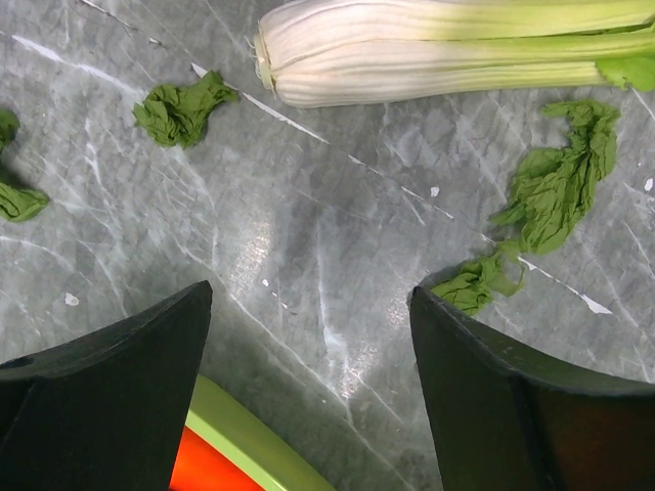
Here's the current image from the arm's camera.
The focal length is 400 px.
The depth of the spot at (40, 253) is 269 mm.
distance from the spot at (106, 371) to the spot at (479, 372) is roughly 75 mm
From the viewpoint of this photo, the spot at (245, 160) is 261 mm away.
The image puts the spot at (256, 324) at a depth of 276 mm.
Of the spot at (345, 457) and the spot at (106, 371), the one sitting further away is the spot at (345, 457).
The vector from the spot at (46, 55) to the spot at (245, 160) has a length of 141 mm.
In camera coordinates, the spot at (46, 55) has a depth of 251 mm.
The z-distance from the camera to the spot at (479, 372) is 82 mm.
